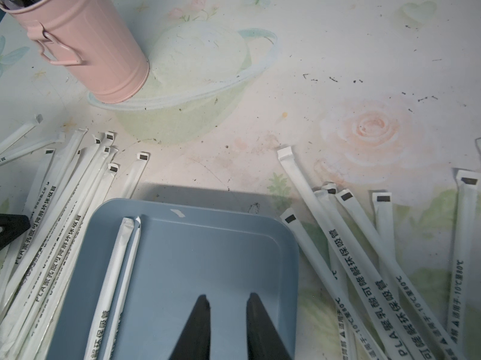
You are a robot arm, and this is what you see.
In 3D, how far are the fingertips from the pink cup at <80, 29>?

269mm.

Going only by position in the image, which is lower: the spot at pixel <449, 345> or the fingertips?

The spot at pixel <449, 345>.

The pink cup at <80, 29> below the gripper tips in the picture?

No.

